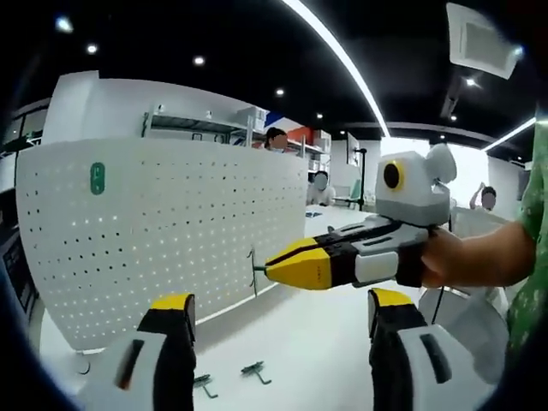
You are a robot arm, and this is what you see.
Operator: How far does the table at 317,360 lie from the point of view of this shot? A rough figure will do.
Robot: 10 inches.
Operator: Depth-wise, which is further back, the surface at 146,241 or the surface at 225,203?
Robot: The surface at 225,203.
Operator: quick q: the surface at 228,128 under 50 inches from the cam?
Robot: No.
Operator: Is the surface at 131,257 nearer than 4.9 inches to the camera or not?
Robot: No.
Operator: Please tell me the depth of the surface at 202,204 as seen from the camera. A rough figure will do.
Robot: 12 inches.
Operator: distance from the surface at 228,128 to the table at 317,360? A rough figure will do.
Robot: 115 inches.
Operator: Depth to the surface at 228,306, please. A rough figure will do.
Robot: 15 inches.
